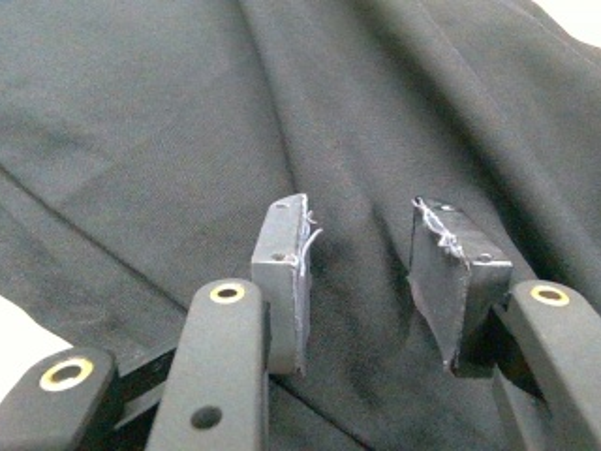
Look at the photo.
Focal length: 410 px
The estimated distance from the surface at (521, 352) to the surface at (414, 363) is 2.7 inches.
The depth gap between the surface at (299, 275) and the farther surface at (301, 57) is 3.0 inches.
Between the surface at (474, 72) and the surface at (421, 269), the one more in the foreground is the surface at (421, 269).
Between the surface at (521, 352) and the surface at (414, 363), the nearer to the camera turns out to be the surface at (521, 352).
